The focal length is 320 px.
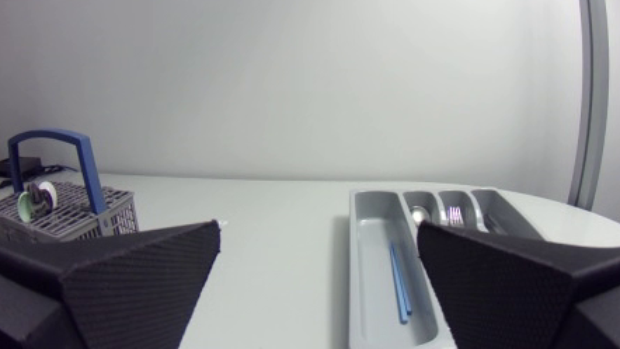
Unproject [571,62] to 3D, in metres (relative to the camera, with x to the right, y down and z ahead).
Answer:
(0.766, -0.311, 0.657)

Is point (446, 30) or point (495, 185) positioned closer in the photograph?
point (446, 30)

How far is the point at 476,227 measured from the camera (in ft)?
1.530

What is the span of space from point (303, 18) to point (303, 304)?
0.646m

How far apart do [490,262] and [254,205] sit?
621 mm

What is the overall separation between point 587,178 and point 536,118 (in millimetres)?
265

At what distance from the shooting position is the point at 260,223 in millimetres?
578

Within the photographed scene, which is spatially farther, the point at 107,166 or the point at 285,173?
the point at 107,166

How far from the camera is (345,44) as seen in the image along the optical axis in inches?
28.63

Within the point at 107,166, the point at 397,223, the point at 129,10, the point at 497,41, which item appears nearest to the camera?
the point at 397,223

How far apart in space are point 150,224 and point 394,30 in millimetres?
701

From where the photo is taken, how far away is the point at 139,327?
0.058 metres

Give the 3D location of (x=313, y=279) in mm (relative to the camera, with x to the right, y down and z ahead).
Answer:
(4, 140, 407)

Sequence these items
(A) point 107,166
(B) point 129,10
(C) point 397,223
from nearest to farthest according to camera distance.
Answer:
(C) point 397,223 → (B) point 129,10 → (A) point 107,166

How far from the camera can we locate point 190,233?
0.272 ft

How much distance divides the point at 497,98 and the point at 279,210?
2.044 feet

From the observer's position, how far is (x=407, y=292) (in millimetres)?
358

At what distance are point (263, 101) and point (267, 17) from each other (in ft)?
0.710

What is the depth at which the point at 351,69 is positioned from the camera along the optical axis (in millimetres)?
744

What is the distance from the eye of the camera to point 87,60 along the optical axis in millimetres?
800

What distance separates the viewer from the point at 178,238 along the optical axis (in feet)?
0.252

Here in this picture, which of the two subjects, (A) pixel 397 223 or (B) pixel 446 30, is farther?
(B) pixel 446 30

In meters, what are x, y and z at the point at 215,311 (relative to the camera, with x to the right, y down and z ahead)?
(-0.112, 0.163, 0.340)
